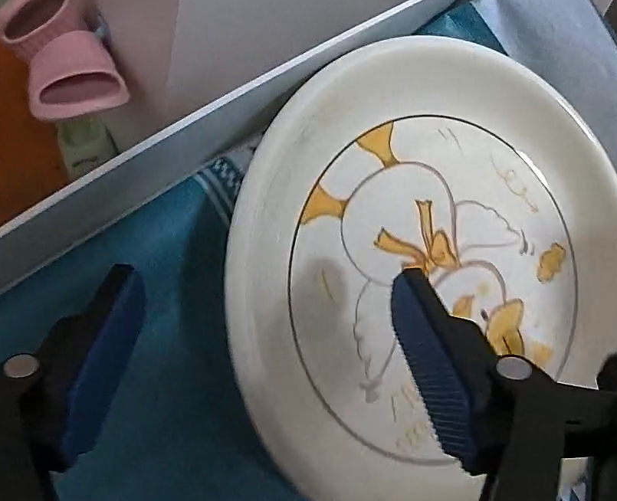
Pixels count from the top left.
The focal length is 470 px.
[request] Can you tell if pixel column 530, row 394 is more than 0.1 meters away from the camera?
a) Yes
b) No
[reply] b
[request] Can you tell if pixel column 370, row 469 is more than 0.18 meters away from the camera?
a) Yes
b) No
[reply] b
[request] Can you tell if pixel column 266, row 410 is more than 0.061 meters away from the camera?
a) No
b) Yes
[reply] b
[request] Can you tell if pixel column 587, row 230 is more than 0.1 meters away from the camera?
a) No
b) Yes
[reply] b
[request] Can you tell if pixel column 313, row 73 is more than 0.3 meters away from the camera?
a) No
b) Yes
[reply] a
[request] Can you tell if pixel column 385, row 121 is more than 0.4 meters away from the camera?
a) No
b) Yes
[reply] a
